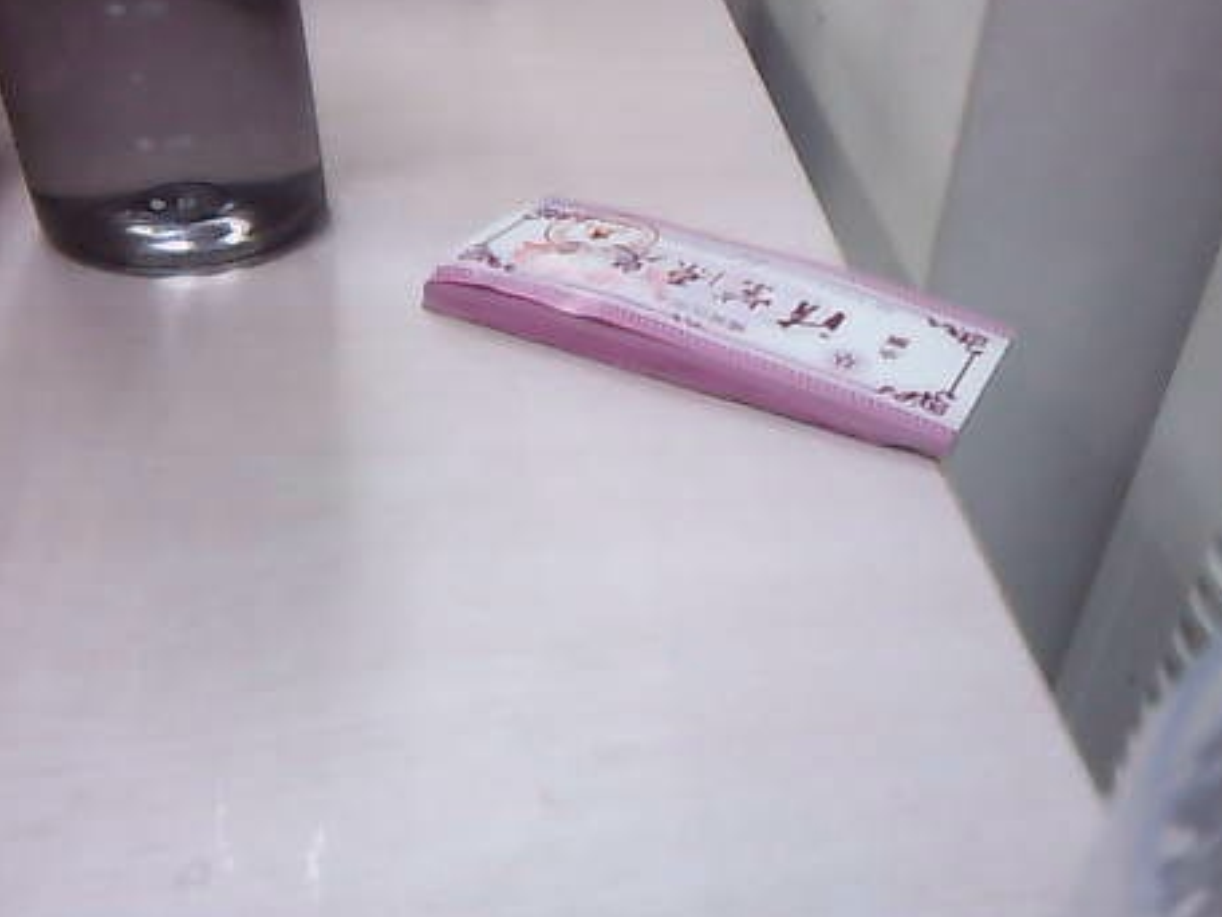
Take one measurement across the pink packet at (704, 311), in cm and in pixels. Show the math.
Actual span ≈ 13.0 cm
Edge pixels: (471, 242), (982, 394)
Span in the image = √((982 - 471)² + (394 - 242)²) = 533 px
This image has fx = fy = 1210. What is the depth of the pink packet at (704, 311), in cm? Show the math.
Depth = focal length · actual span / span in the image = 1210 · 13.0 / 533 = 29.5 cm
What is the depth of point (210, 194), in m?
0.291
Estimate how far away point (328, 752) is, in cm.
18.8
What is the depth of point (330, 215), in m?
0.326
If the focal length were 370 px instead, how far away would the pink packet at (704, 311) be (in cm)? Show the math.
Depth = focal length · actual span / span in the image = 370 · 13.0 / 533 = 9.0 cm
